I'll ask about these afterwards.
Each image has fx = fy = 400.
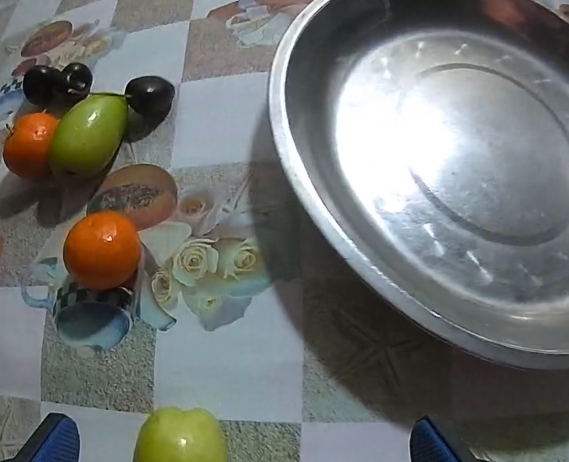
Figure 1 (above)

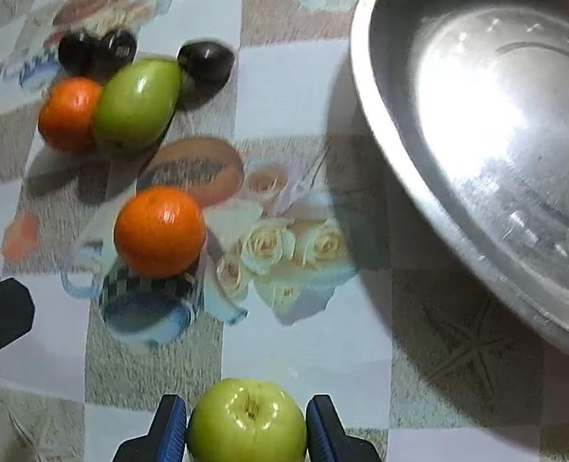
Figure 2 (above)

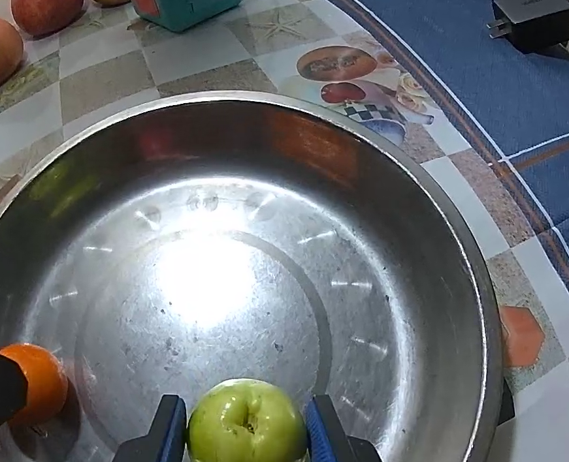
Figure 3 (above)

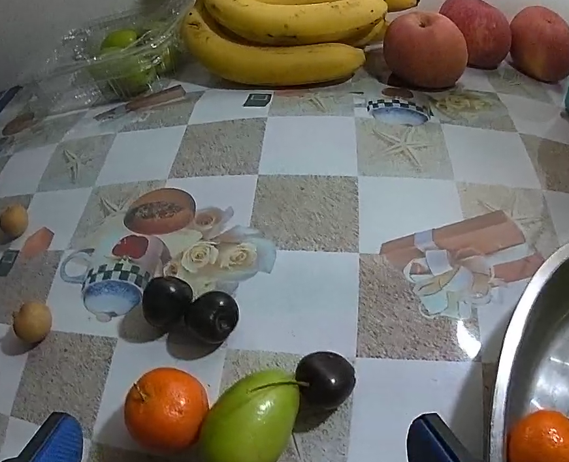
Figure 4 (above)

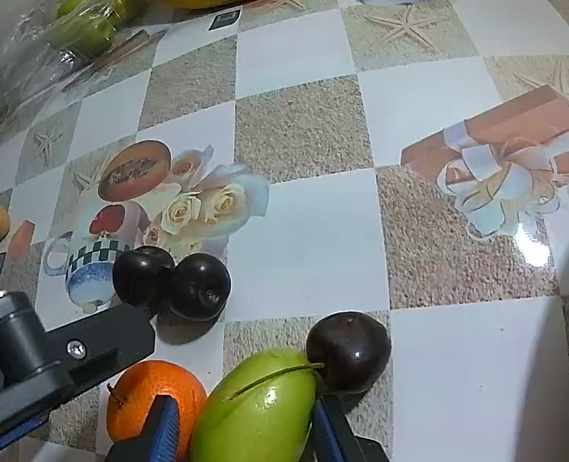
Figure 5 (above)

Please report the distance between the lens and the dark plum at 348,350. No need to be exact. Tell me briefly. Somewhere near 120 millimeters.
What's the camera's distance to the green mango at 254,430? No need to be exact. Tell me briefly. About 105 millimeters.
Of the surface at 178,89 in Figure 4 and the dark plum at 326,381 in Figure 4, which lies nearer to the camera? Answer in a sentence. It's the dark plum at 326,381 in Figure 4.
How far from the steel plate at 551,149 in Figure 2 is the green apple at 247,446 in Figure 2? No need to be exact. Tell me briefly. Approximately 184 millimeters.
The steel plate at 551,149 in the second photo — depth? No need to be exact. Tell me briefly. Around 160 millimeters.
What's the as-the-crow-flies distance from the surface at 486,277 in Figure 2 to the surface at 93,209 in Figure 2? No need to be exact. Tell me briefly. Around 177 millimeters, point to point.
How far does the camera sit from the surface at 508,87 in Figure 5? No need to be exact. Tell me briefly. Looks like 164 millimeters.
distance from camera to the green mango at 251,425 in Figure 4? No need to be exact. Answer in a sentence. It's 144 millimeters away.
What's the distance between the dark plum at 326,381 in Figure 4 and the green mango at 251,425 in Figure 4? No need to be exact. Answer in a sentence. I get 39 millimeters.
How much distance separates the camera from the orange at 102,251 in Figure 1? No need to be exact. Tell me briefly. Close to 160 millimeters.
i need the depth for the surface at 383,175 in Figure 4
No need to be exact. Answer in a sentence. It's about 261 millimeters away.
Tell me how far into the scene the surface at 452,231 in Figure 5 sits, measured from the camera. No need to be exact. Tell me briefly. Estimated at 145 millimeters.
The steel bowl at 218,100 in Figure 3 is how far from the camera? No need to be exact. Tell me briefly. Roughly 187 millimeters from the viewpoint.
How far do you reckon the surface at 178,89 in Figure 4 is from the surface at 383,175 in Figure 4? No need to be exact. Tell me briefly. Approximately 224 millimeters.
